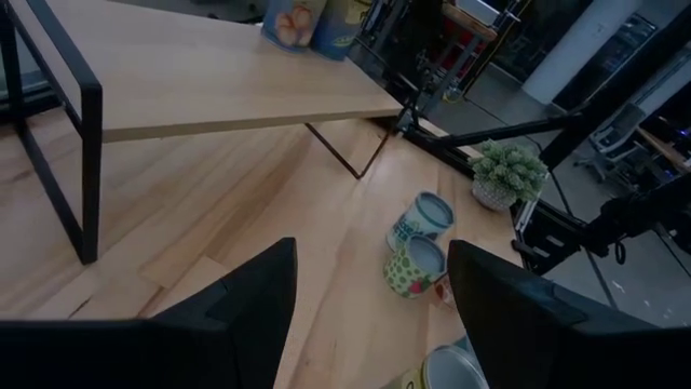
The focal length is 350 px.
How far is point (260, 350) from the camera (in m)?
0.073
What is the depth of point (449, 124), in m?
3.271
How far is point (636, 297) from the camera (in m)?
2.774
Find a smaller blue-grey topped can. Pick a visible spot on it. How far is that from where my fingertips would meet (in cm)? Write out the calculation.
Where the fingertips would meet: pixel (380, 258), depth: about 11.0 cm
Smaller blue-grey topped can: pixel (425, 220), depth: about 46.5 cm
Forward = object depth - fingertip depth = 46.5 - 11.0 = 35.5 cm
Right of the fingertips: about 9.4 cm
Down from the fingertips: about 1.2 cm
Distance = sqrt(forward^2 + right^2 + down^2) = sqrt(35.5^2 + 9.4^2 + 1.2^2) = 36.7 cm
